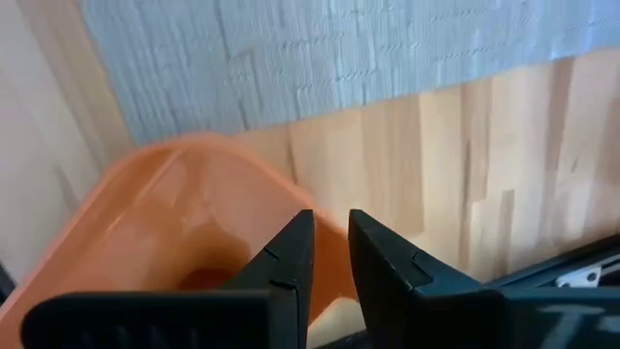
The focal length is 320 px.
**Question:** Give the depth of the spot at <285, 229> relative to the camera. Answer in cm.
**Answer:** 8.7 cm or so.

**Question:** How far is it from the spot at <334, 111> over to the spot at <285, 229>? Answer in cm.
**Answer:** Roughly 13.4 cm in a straight line.

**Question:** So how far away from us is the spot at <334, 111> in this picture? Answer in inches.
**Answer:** Depth: 8.1 in.

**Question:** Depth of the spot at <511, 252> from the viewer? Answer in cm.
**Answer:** The depth is 30.3 cm.

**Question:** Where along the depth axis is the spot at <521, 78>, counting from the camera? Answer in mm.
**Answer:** Estimated at 230 mm.

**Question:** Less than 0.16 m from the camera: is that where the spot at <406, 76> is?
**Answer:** No

